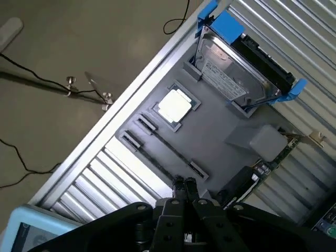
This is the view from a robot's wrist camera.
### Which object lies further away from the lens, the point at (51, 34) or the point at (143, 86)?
the point at (51, 34)

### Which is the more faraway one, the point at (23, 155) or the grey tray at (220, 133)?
the point at (23, 155)

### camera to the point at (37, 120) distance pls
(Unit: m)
roughly 1.20 meters

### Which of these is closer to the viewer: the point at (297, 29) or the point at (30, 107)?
the point at (297, 29)

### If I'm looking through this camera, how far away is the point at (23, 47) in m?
roughly 1.22 meters

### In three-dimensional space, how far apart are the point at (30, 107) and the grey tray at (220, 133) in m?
roughly 1.26 meters

